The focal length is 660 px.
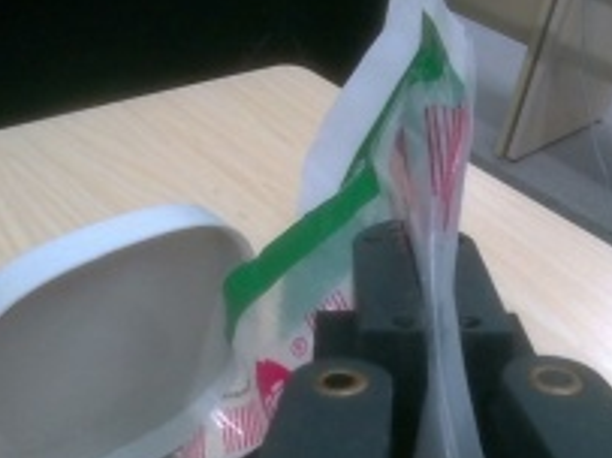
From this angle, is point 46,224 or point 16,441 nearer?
point 16,441

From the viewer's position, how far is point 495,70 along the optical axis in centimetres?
201.5

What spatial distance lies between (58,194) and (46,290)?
33.8 cm

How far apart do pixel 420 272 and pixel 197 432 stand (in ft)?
0.397

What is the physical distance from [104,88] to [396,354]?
926mm

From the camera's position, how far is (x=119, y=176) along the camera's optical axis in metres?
0.476

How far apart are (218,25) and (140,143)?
0.578 meters

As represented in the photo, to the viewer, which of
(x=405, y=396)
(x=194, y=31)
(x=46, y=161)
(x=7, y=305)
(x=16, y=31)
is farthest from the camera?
(x=194, y=31)

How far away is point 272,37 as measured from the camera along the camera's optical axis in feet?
3.768

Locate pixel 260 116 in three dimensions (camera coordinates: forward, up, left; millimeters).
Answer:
(571, 98, 38)

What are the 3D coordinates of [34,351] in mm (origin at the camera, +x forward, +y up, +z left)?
(144, -26, 58)

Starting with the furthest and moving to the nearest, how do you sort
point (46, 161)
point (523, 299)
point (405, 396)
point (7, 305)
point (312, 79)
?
point (312, 79)
point (46, 161)
point (523, 299)
point (7, 305)
point (405, 396)

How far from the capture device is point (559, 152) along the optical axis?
1.962 m

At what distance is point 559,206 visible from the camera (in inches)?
68.27

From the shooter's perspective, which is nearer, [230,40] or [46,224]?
[46,224]

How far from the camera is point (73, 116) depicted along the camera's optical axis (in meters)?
0.537

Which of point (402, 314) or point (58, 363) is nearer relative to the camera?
point (402, 314)

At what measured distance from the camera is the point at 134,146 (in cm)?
51.1

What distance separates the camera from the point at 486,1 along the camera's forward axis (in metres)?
1.713

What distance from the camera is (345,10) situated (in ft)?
4.096

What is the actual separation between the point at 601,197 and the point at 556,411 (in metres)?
1.908

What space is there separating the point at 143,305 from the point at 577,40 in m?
1.657

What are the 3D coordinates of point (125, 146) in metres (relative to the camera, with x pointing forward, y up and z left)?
(0.510, 0.063, 0.137)
